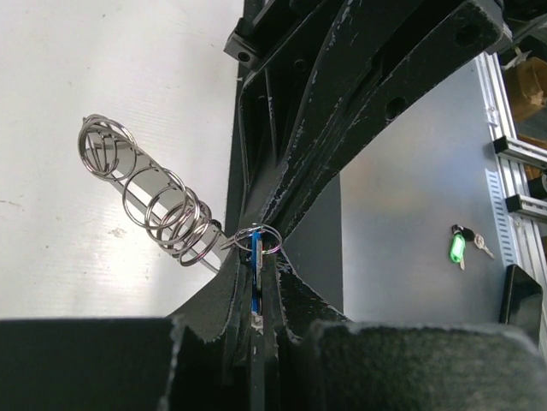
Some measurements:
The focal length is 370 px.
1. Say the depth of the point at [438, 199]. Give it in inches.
I'd say 25 in.
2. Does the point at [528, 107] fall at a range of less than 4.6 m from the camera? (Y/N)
Y.
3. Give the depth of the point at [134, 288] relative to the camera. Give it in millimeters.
Its depth is about 375 mm.
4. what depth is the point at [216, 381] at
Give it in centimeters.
Around 5 cm.
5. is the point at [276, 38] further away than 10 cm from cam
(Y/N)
Y.
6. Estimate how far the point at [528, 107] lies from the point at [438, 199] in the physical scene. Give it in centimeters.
Just about 245 cm.
